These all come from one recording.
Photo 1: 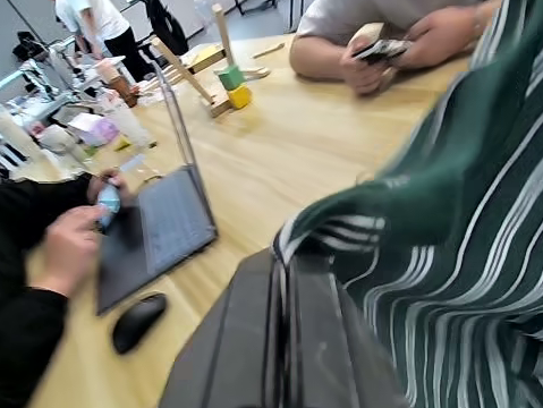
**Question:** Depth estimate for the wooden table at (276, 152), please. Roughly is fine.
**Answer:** 67 centimeters

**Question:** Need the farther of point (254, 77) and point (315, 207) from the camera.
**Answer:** point (254, 77)

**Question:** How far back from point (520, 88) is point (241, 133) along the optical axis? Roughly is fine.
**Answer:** 70 centimeters

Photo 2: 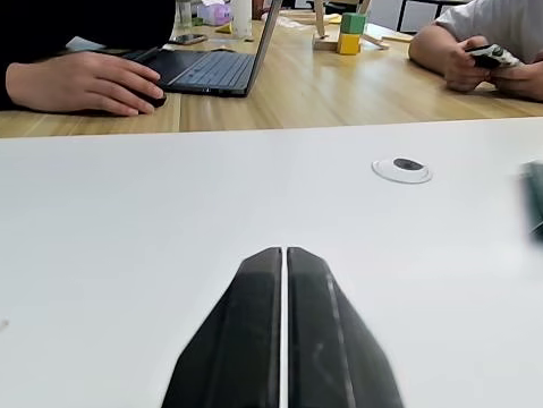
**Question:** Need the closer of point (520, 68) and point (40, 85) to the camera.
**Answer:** point (40, 85)

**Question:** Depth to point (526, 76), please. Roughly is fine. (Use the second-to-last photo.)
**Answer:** 12 centimeters

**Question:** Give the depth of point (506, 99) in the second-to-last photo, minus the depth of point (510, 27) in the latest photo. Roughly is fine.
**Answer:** -60 centimeters

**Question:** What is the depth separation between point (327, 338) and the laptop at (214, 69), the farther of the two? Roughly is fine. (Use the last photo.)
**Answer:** 57 centimeters

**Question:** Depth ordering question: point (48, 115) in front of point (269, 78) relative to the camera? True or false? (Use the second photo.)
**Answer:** true

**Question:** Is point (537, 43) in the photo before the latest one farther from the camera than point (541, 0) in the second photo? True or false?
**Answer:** false

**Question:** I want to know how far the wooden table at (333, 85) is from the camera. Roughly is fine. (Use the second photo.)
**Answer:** 61 centimeters

